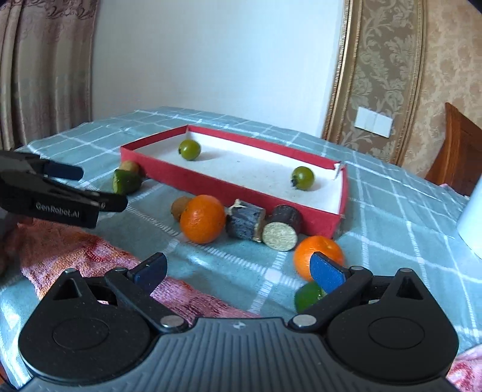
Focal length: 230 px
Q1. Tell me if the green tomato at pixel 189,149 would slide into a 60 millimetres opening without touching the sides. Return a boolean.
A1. True

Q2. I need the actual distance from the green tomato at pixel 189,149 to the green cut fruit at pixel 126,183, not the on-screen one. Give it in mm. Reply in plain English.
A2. Straight-line distance, the green tomato at pixel 189,149 to the green cut fruit at pixel 126,183: 129 millimetres.

